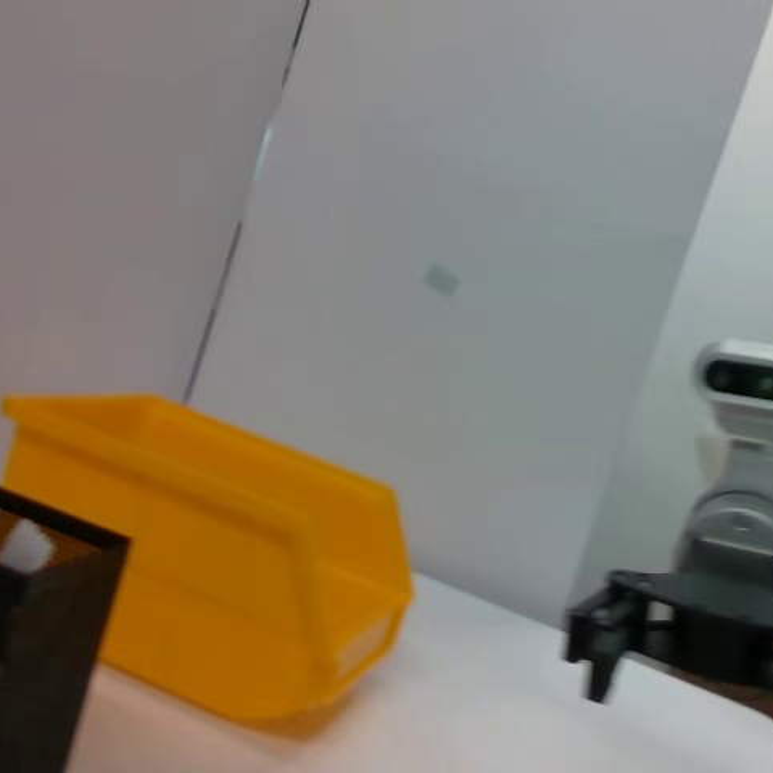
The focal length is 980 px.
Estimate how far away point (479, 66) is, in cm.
88.2
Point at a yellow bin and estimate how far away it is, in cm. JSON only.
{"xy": [268, 586], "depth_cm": 49.5}
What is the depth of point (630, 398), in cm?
87.9
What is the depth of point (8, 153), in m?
0.61
